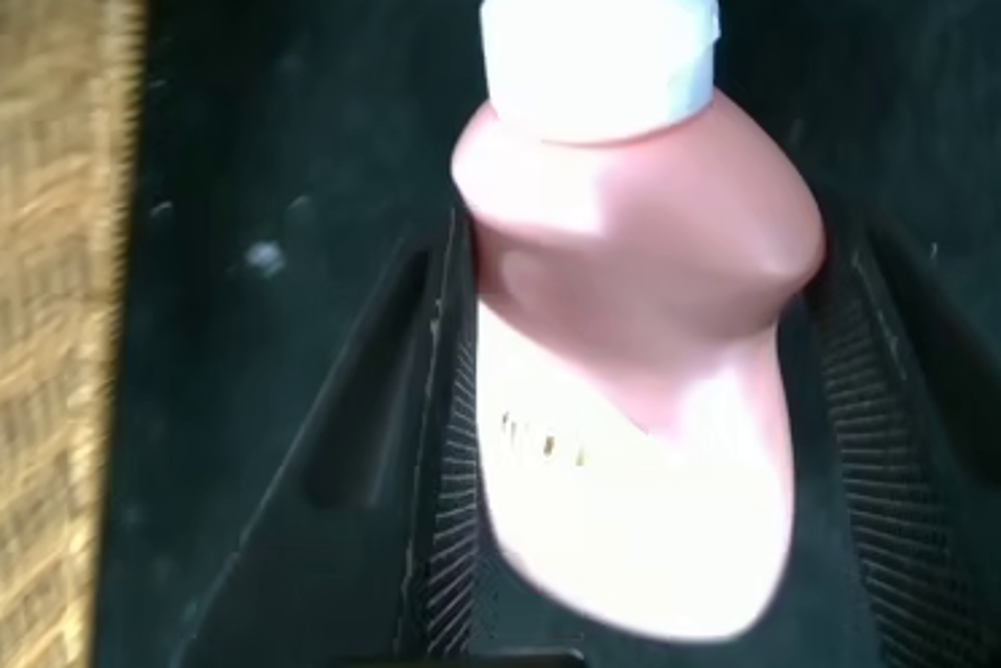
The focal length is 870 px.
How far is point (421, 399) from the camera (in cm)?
8.6
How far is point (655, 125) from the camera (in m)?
0.103
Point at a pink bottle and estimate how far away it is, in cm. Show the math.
Position in the image: (641, 206)
Edge pixels: (477, 256), (795, 292)
Size in pixels = √((795 - 477)² + (292 - 256)²) = 320 px
Physical size ≈ 4.0 cm
Depth = focal length × physical size / size in pixels = 870 × 4.0 / 320 = 10.9 cm
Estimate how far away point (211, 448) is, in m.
0.193
